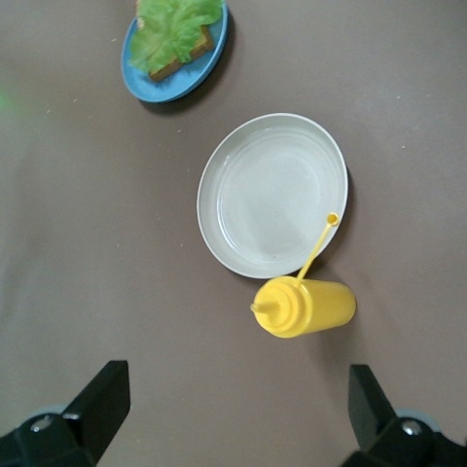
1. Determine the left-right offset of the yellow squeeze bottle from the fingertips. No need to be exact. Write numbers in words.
right thirty-two millimetres
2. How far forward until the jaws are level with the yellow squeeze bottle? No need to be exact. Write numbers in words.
one hundred twelve millimetres
